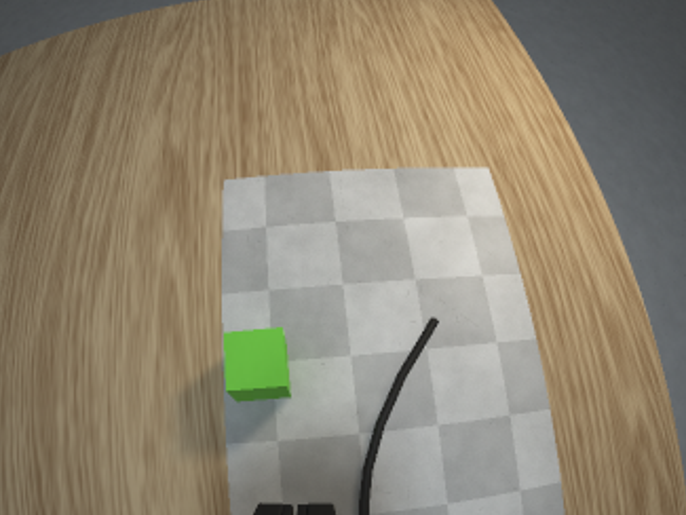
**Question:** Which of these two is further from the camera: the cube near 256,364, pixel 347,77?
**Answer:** pixel 347,77

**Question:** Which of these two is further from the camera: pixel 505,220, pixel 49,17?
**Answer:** pixel 49,17

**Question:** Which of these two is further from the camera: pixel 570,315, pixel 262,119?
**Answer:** pixel 262,119

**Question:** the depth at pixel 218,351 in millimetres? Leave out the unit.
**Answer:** 310

